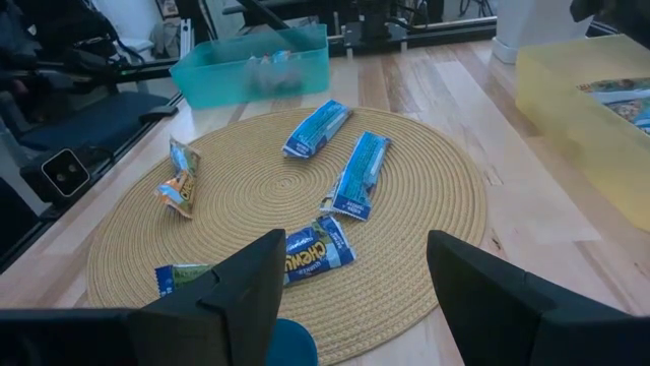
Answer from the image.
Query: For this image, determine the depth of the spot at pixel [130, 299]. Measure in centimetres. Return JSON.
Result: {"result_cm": 24.5}
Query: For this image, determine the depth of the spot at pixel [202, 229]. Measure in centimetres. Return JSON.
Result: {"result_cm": 30.0}
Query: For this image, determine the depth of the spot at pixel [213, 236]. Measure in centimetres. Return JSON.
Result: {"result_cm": 28.6}
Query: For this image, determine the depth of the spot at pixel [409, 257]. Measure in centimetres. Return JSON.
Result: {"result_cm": 23.2}
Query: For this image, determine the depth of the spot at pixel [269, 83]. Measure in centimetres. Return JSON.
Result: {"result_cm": 53.7}
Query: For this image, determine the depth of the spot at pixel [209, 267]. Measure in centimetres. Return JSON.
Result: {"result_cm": 21.7}
